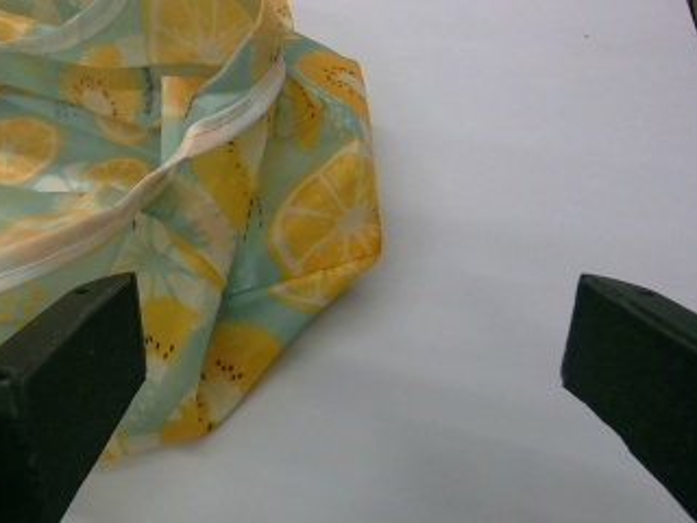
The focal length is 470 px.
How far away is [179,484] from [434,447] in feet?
0.234

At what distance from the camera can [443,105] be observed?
8.91 inches

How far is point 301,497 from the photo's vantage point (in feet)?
0.411

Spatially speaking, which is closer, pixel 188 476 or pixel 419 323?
pixel 188 476

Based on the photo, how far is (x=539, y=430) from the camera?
13.9cm

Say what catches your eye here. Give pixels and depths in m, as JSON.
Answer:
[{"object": "bare table", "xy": [523, 164], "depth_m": 0.204}]

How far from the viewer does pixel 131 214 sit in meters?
0.102

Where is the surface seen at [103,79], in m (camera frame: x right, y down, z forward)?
(-0.102, -0.076, 0.189)

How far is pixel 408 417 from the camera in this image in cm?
14.0

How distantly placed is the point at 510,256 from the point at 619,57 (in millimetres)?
149

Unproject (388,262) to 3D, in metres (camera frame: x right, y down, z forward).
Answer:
(0.014, 0.000, 0.173)

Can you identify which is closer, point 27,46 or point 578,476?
point 578,476

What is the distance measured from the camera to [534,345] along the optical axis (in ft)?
0.509

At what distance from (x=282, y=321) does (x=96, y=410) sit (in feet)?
0.233

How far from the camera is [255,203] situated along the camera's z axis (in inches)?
5.80

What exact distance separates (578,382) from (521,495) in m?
0.050

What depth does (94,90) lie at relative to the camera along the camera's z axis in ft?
0.633

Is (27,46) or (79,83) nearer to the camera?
(27,46)
